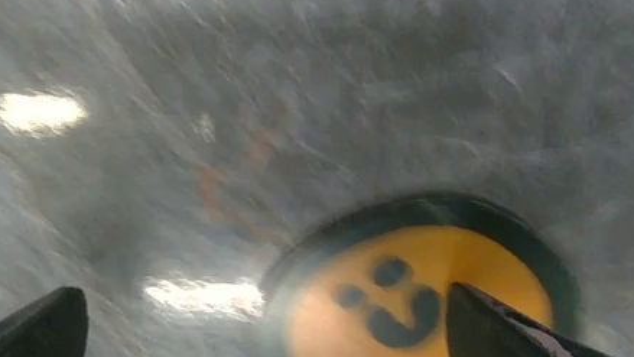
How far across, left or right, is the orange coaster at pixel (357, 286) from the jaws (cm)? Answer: 2.3 centimetres right
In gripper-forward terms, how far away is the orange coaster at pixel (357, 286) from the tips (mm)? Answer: About 5 millimetres
